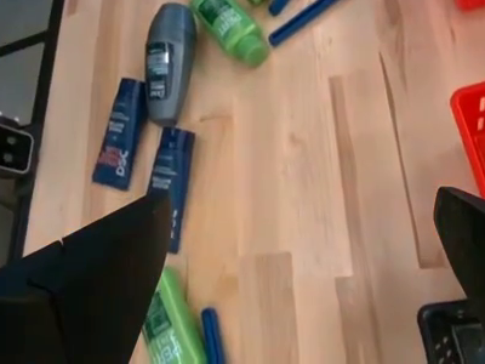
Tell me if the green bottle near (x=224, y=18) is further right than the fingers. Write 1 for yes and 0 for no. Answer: 0
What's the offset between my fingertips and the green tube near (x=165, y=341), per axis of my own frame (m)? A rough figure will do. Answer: 0.09 metres to the left; 0.17 metres down; 0.11 metres forward
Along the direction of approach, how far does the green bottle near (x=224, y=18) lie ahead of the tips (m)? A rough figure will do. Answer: About 0.27 metres
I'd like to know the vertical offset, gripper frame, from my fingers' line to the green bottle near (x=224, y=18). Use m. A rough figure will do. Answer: 0.04 metres up
